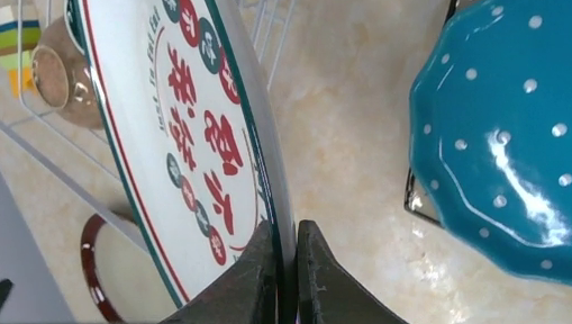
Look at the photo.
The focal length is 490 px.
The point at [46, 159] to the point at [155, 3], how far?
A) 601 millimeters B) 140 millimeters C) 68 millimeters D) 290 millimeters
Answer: A
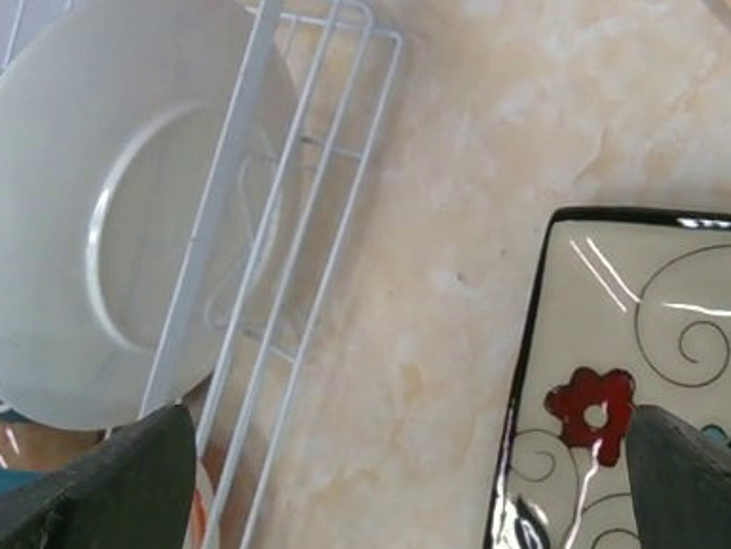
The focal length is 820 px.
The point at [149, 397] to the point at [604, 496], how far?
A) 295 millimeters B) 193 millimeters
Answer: B
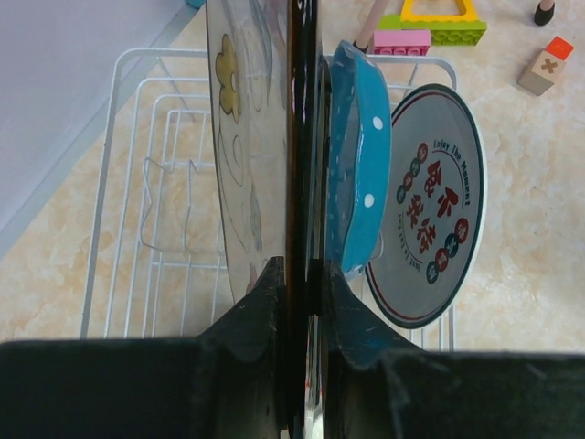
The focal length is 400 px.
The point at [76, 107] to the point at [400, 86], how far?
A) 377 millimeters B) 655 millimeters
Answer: A
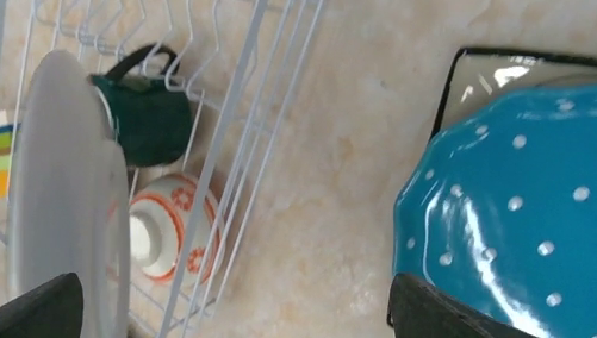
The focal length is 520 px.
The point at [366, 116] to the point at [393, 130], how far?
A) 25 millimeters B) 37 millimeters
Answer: A
